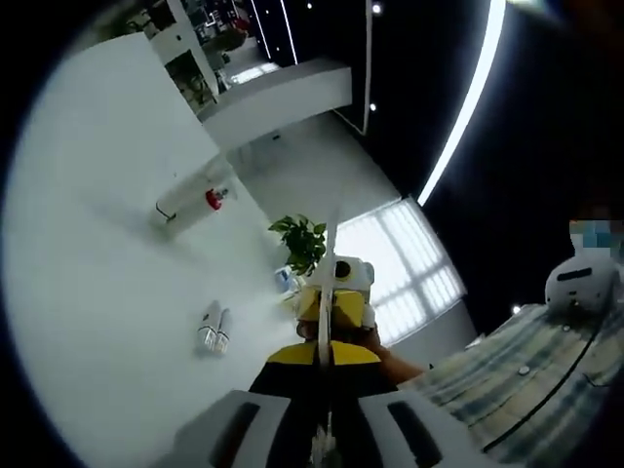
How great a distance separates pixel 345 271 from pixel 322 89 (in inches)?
117.31

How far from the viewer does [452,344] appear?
7.435 ft

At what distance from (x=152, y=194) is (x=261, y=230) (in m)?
1.008

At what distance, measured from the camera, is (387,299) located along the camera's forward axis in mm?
2529

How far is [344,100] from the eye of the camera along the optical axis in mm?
2543

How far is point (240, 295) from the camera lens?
0.550 meters

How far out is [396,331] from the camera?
2398mm

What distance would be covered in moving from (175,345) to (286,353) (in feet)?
0.847

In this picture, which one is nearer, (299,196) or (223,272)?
(223,272)

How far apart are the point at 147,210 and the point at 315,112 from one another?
9.893ft

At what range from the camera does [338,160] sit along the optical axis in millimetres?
3128

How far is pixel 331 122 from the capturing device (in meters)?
3.408

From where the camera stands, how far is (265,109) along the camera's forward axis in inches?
88.18

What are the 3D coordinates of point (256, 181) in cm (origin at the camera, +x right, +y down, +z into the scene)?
(-102.6, -103.7, 306.5)

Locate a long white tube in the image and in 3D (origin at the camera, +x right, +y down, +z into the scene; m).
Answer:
(180, 203), at (-0.246, -0.076, 0.295)

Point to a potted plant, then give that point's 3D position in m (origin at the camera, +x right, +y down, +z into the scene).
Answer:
(301,239), at (-0.109, -0.042, 1.152)

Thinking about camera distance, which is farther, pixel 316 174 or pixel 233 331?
pixel 316 174

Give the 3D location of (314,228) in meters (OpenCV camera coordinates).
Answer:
(-0.043, -0.114, 1.293)

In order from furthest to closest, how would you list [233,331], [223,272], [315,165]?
[315,165] → [223,272] → [233,331]

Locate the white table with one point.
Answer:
[88, 292]
